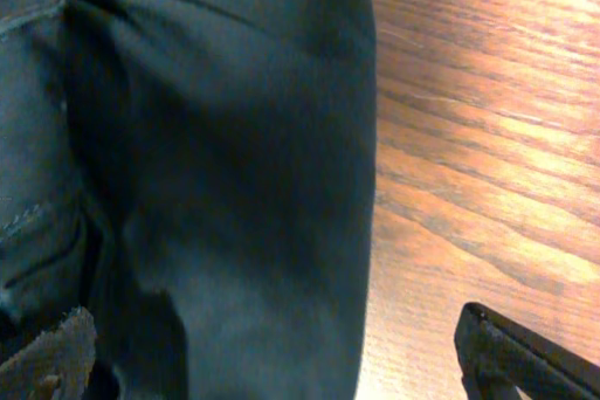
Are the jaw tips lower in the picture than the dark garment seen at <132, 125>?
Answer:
Yep.
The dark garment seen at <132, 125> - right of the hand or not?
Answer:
Nope.
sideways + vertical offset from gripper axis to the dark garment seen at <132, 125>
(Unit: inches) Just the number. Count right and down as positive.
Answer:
[-2.3, -0.9]
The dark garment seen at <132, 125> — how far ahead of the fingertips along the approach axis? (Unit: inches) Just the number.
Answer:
3.7
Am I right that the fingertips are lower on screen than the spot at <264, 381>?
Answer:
Nope.
